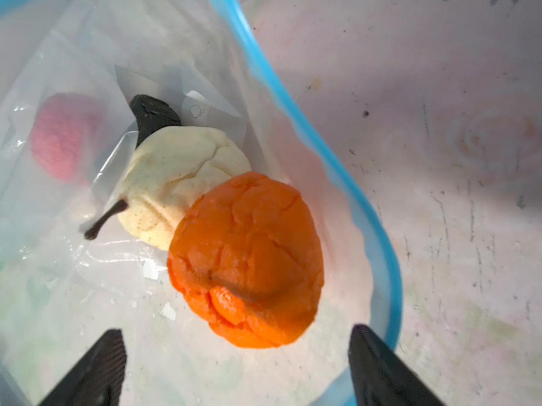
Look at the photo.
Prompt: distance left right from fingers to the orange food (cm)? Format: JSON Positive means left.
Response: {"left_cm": -0.5}

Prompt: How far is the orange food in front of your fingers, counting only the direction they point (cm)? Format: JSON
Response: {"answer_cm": 1.7}

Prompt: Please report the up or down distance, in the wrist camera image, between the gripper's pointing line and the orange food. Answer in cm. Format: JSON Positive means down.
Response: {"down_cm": -1.6}

